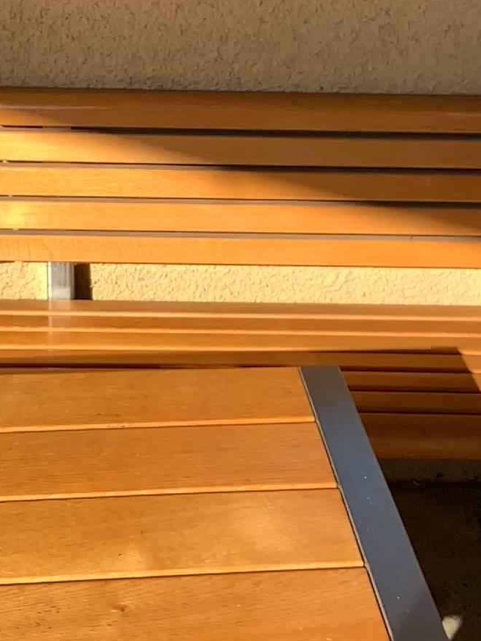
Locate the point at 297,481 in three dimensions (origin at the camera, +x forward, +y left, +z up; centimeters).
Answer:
(121, -6, -16)

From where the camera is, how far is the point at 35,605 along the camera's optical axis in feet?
3.41

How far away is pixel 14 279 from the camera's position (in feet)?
6.80

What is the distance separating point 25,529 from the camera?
3.68 ft

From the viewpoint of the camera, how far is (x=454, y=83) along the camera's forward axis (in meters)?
2.01

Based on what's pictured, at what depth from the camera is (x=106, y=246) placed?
2039mm

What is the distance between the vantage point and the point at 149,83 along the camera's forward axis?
1974 mm

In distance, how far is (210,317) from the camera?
2.04m

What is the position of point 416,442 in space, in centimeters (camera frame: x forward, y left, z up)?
(179, -26, -18)

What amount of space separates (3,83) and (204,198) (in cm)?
40

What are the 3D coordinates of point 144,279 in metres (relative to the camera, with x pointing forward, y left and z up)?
(2.09, 0.17, 0.07)

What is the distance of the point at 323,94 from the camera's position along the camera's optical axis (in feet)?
6.52

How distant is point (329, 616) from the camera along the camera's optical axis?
3.44 feet
